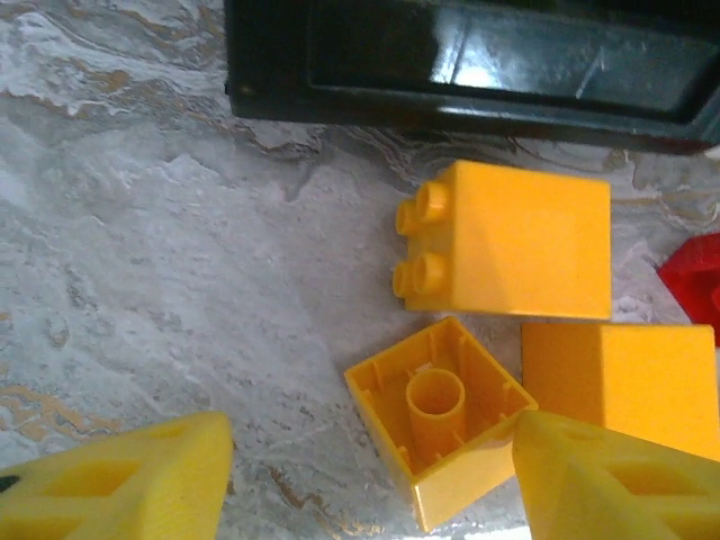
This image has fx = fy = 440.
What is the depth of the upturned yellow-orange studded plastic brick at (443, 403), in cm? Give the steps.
Real span ~ 4.0 cm
Opposite edges: (409, 338), (490, 490)
Span in pixels = sqrt((490 - 409)**2 + (490 - 338)**2) = 172 px
Depth = focal length * real span / span in pixels = 440 * 4.0 / 172 = 10.2 cm
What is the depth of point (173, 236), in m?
0.11
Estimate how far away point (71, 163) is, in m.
0.10
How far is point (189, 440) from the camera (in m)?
0.07
